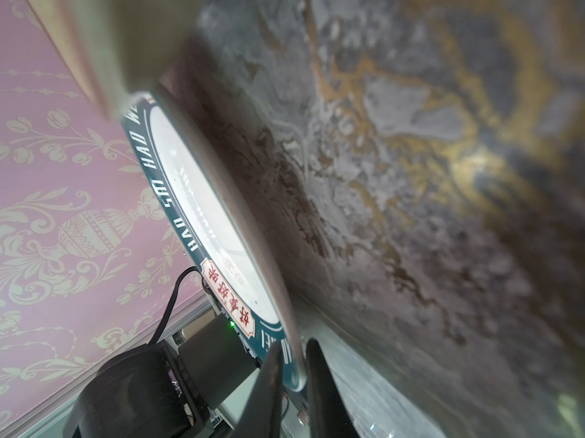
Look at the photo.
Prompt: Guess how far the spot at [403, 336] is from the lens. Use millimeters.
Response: Looks like 66 millimeters.

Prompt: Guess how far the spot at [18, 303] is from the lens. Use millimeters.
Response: Looks like 383 millimeters.

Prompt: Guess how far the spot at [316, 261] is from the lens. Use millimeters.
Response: Looks like 85 millimeters.

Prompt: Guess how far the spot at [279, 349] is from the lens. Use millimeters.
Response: Looks like 87 millimeters.

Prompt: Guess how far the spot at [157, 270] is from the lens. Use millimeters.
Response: Looks like 512 millimeters.

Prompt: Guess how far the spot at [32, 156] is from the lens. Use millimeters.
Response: Looks like 327 millimeters.

